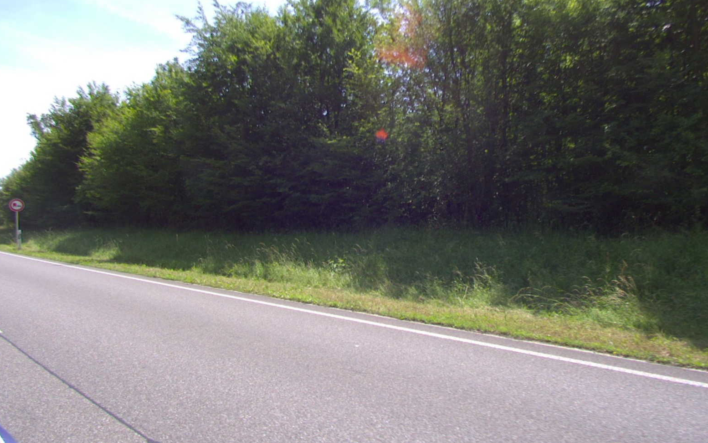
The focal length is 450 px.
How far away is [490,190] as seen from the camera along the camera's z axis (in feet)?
45.2

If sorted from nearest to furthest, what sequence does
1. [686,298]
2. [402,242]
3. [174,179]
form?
[686,298], [402,242], [174,179]

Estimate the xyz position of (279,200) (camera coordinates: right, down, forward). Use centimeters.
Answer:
(-304, -84, 1861)

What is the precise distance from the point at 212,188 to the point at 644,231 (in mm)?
16433

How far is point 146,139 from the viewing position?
27.3 metres

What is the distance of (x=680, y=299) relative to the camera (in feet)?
25.3

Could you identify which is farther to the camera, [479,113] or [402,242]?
[402,242]

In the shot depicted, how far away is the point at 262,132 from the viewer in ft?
65.0

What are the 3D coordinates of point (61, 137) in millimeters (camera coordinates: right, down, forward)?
(-24910, -6977, 38881)

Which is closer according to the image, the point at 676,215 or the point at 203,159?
the point at 676,215

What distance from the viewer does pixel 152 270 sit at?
14835mm

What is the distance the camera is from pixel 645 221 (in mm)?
10883

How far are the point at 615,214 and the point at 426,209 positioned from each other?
18.2 feet

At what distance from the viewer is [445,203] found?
1650 centimetres

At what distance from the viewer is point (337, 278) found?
432 inches

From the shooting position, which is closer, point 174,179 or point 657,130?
point 657,130

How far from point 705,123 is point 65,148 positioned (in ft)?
143

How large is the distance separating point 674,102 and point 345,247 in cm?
940

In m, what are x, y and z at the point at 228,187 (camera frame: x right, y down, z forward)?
(-5.58, -1.48, 20.33)

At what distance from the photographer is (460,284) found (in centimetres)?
988

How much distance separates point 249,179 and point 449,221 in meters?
8.35

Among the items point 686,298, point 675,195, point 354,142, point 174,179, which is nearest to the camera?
point 686,298

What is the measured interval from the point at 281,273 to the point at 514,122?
8.10 metres
